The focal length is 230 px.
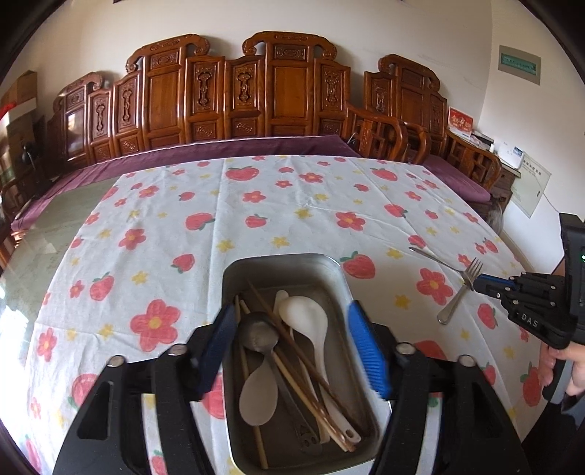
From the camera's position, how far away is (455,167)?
117.6cm

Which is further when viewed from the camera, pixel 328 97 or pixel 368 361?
pixel 328 97

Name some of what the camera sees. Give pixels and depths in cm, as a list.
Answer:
- metal tray (234,278): 23.4 cm
- flowered tablecloth (154,234): 33.1 cm
- metal spoon (260,337): 20.9 cm
- fork (461,289): 28.2 cm

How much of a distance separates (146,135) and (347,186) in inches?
46.36

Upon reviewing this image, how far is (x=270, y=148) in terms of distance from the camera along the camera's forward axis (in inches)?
37.08

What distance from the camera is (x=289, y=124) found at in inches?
43.43

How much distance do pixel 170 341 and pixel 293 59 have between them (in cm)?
134.0

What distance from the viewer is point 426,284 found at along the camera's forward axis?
29.1 centimetres

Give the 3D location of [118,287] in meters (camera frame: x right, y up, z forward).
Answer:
(-0.248, -0.055, 0.247)

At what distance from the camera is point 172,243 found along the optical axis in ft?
1.043

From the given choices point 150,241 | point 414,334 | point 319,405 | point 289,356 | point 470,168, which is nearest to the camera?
point 319,405

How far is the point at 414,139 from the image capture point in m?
0.826

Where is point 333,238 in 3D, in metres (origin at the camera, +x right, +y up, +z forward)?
(0.065, 0.016, 0.351)

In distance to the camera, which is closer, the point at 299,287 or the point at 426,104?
the point at 299,287

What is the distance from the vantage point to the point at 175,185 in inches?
17.90

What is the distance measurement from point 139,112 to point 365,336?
1.445 meters

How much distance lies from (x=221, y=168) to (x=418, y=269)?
49.2cm

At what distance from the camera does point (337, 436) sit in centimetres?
13.1
